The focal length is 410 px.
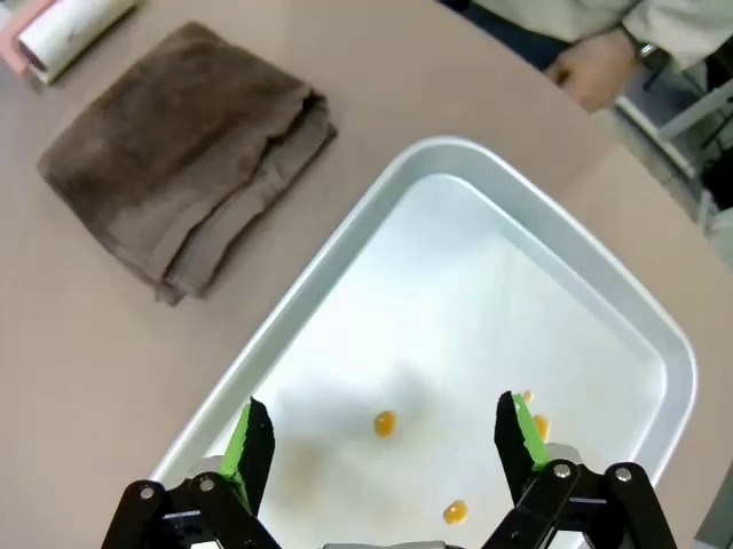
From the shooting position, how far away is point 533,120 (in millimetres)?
296

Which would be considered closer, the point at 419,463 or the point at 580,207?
the point at 419,463

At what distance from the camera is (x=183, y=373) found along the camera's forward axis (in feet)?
0.765

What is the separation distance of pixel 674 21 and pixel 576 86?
0.465 ft

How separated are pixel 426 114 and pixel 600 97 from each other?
0.247m

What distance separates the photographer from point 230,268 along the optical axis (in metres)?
0.248

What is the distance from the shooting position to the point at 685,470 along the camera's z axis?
0.263m

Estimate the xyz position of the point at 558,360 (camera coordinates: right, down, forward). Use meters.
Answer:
(0.132, 0.054, 0.264)

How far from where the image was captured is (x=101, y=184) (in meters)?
0.235

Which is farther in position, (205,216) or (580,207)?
(580,207)

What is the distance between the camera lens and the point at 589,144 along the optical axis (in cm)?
30.0

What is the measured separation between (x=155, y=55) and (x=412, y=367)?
293 mm

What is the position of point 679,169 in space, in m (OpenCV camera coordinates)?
(1.101, -0.398, 1.141)

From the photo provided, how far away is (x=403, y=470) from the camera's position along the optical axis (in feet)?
0.781

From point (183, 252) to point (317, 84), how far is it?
0.154m

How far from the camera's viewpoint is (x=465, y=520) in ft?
0.778

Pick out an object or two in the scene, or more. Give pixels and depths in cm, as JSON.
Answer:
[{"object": "tray", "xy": [515, 275], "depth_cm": 26.9}]
